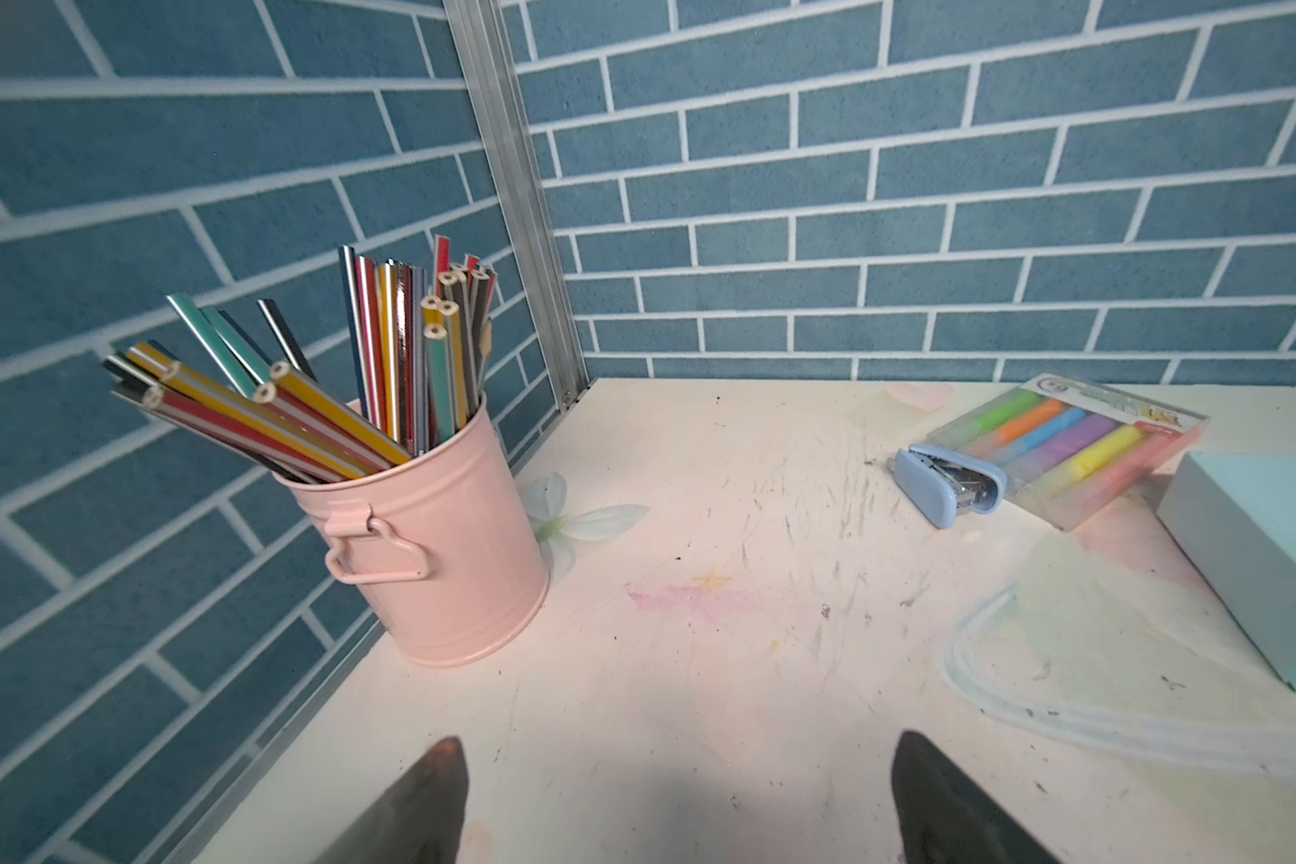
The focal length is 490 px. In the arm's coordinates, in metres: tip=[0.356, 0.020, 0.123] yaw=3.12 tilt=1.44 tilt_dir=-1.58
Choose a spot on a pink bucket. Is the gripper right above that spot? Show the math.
Pink bucket: at (427, 529)
Spot straight below the gripper: below the image
Offset right in the image ≈ -0.116 m
Offset up in the image ≈ 0.124 m
Image right, in the arm's axes = (cos(yaw), sin(yaw)) = (cos(3.12), sin(3.12)) = (-1.000, 0.022)
Image up, in the arm's axes = (-sin(yaw), cos(yaw)) = (-0.022, -1.000)
Move = offset right · image right + offset up · image up = -0.116 · (-1.000, 0.022) + 0.124 · (-0.022, -1.000) = (0.113, -0.127) m
New position = tip + move = (0.356, 0.020) + (0.113, -0.127) = (0.469, -0.107) m
Distance to move = √(0.113² + (-0.127)²) = 0.170 m
Lined up (within 0.02 m)? 0.170 ≥ 0.02, so no
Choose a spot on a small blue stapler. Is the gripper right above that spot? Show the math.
Small blue stapler: at (952, 483)
Spot straight below the gripper: below the image
Offset right in the image ≈ 0.164 m
Offset up in the image ≈ 0.192 m
Image right, in the arm's axes = (cos(yaw), sin(yaw)) = (cos(3.12), sin(3.12)) = (-1.000, 0.022)
Image up, in the arm's axes = (-sin(yaw), cos(yaw)) = (-0.022, -1.000)
Move = offset right · image right + offset up · image up = 0.164 · (-1.000, 0.022) + 0.192 · (-0.022, -1.000) = (-0.168, -0.188) m
New position = tip + move = (0.356, 0.020) + (-0.168, -0.188) = (0.188, -0.168) m
Distance to move = √((-0.168)² + (-0.188)²) = 0.252 m
Lined up (within 0.02 m)? 0.252 ≥ 0.02, so no
